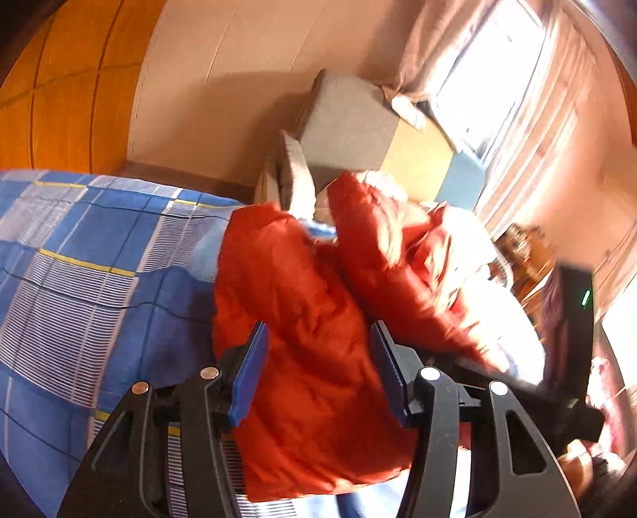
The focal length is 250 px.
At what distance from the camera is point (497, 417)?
0.160ft

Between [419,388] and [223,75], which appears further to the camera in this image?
[223,75]

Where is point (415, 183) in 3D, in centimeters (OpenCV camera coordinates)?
(46.3, -40.1, 106.9)

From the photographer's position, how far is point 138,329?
0.584 feet

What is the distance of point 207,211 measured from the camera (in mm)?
329

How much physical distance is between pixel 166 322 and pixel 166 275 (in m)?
0.058

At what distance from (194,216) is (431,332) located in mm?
319

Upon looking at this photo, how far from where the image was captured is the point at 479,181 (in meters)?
1.185

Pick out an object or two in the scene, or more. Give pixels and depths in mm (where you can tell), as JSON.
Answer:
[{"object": "bed", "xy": [80, 247]}, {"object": "orange puffer jacket", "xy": [311, 319], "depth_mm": 162}]

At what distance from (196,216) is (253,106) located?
1002mm

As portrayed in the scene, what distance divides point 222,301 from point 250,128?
1172 millimetres

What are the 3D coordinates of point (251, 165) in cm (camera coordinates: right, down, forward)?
(-35.6, -54.1, 121.2)

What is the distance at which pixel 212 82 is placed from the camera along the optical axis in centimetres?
87.1

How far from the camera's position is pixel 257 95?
3.150 ft

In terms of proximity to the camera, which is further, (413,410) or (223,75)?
(223,75)

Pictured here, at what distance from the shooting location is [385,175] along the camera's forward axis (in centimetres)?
96.4

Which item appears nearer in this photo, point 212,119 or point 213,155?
point 212,119

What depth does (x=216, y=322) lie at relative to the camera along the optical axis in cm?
17.9
